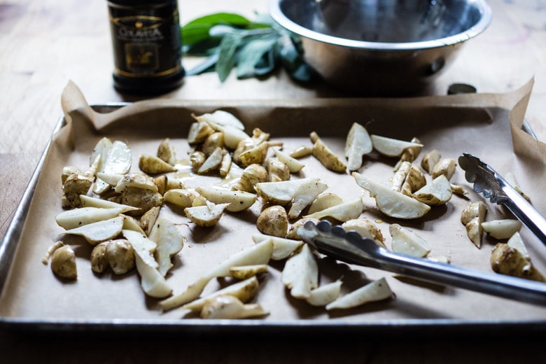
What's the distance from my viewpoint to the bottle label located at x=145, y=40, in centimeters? 88.2 cm
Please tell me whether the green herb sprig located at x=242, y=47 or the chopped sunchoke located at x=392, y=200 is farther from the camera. The green herb sprig
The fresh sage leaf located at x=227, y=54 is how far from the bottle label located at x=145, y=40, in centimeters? 12.5 cm
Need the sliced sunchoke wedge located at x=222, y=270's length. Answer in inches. 3.9 in
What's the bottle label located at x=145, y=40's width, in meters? 0.072 m
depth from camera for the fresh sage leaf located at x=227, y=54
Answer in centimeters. 98.0 cm
